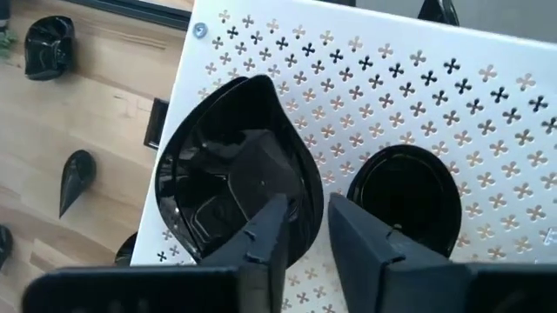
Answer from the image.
**Imagine wiping the image blank with a sideways stroke beginning at the right border. Does the round black plate at pixel column 405, row 200 vanish ahead of the centre point?**
yes

**After spinning the image half a turn, is the round black plate at pixel column 405, row 200 on the left-hand side?**
yes

